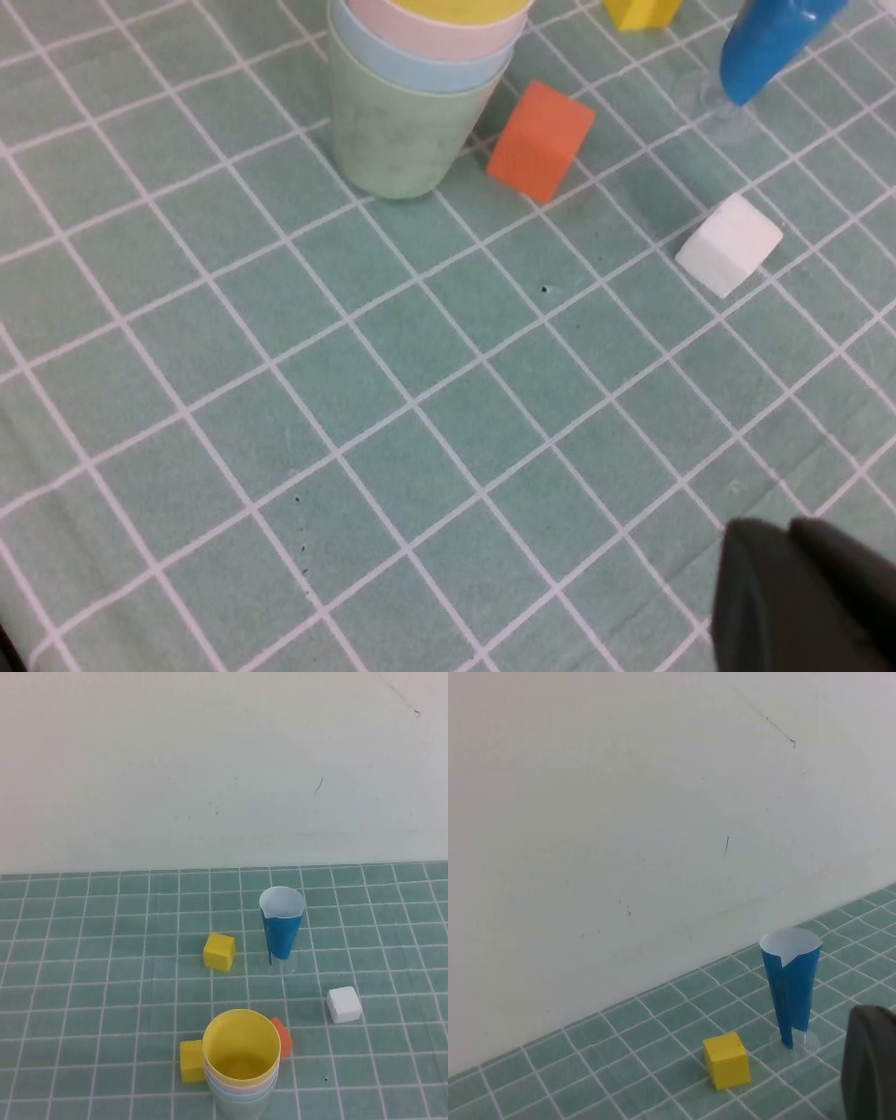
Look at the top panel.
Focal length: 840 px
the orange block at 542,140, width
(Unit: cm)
Roughly 4 cm.

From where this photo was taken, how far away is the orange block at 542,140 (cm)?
The camera is 41 cm from the orange block at 542,140.

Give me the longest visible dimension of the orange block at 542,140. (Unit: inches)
Best guess, 2 in.

